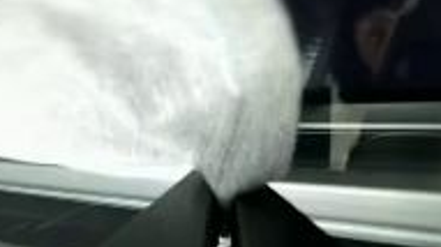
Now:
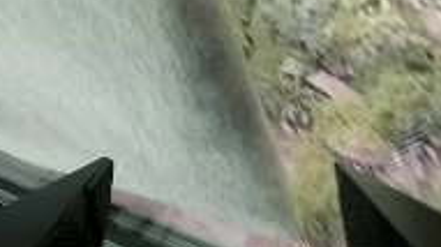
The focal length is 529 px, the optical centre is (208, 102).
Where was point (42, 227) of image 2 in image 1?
on the gripper
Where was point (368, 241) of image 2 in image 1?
on the gripper
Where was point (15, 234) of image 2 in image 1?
on the gripper
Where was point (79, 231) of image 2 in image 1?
on the gripper
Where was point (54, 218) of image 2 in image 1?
on the gripper
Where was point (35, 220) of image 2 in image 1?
on the gripper
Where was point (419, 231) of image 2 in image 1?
on the gripper
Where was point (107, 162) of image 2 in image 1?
on the gripper
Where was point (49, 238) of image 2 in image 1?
on the gripper
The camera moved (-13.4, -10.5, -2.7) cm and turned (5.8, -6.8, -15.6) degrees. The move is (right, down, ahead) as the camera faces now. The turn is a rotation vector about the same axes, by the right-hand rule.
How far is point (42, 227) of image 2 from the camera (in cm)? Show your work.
Match in image 1: it moves with the camera, so can't triangulate
Estimated depth ≈ 11.9 cm
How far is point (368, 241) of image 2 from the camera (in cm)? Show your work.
Match in image 1: it moves with the camera, so can't triangulate
Estimated depth ≈ 13.9 cm
